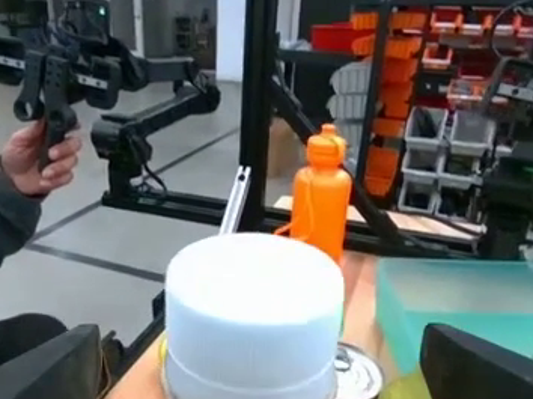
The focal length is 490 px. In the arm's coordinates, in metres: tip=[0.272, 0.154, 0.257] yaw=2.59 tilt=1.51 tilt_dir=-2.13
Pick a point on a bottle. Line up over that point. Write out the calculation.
Bottle: pixel (247, 363)
Where the gripper would land: (260, 343)
Gap right in the picture ≈ -0.004 m
Gap up in the picture ≈ -0.027 m
Picture right, in the arm's axes = (cos(yaw), sin(yaw)) = (cos(2.59), sin(2.59)) = (-0.852, 0.524)
Picture up, in the arm's axes = (-sin(yaw), cos(yaw)) = (-0.524, -0.852)
Move = gap right × picture right + gap up × picture up = -0.004 × (-0.852, 0.524) + (-0.027) × (-0.524, -0.852) = (0.018, 0.021) m
New position = tip + move = (0.272, 0.154) + (0.018, 0.021) = (0.290, 0.175) m
Distance to move = √(0.018² + 0.021²) = 0.028 m
Lined up already (within 0.02 m)? 0.028 ≥ 0.02, so no
